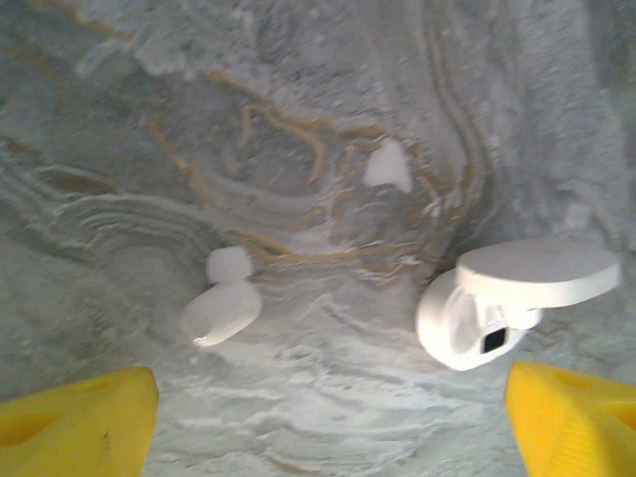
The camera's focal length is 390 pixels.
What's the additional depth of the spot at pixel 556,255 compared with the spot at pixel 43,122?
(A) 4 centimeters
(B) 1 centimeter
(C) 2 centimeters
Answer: A
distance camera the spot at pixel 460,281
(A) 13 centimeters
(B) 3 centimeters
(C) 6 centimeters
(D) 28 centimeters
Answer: A
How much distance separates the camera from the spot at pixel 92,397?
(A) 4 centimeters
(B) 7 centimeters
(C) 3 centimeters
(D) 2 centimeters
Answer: B
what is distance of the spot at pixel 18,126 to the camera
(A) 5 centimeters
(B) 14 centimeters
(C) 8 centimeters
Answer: C
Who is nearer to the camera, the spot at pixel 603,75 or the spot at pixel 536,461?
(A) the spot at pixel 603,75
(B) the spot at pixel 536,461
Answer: B
